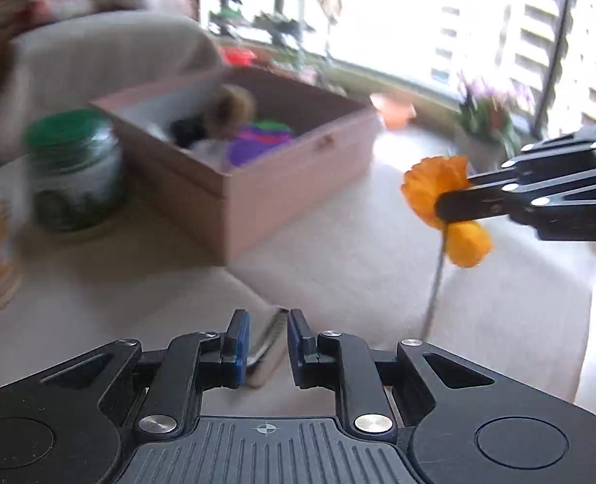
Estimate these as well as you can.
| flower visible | Yes |
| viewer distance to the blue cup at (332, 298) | Not visible |
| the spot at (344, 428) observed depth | 2.5 in |
